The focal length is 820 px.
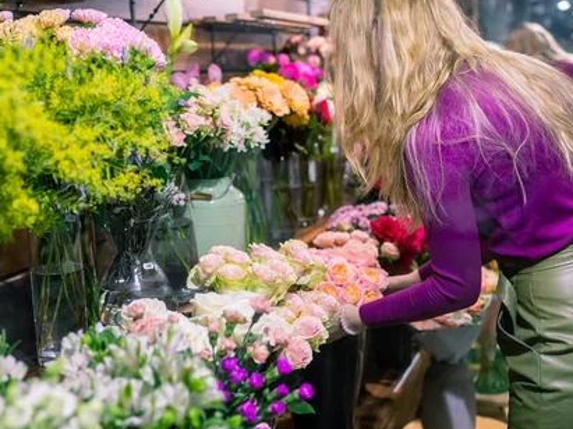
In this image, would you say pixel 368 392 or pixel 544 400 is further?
pixel 368 392

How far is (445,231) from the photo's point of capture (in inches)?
54.0

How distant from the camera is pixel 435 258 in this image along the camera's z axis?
4.60 ft

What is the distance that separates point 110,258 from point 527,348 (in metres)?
0.77

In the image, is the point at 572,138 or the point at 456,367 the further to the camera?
the point at 456,367

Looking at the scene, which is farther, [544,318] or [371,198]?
[371,198]

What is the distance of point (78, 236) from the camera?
1307mm

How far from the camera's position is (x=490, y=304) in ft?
7.51

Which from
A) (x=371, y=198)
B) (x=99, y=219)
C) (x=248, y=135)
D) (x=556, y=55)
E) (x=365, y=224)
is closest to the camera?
(x=99, y=219)

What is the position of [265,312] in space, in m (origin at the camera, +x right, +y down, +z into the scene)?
(-0.03, 0.14, 1.16)

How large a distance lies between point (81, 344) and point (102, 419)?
148 millimetres

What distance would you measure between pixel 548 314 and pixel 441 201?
1.09 feet

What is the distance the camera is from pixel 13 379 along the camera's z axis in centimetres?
79

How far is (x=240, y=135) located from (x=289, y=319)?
45 centimetres

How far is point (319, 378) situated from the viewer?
1653mm

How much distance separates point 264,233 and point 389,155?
2.13 ft

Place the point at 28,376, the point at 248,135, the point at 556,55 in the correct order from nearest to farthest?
the point at 28,376 < the point at 248,135 < the point at 556,55

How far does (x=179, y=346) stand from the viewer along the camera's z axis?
0.89 metres

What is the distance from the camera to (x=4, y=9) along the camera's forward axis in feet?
4.51

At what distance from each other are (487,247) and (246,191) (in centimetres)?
65

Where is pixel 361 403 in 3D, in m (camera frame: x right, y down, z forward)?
(0.19, 0.48, 2.11)

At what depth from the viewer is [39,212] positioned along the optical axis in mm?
975

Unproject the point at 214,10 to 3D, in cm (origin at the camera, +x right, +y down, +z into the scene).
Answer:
(-19, -54, 218)
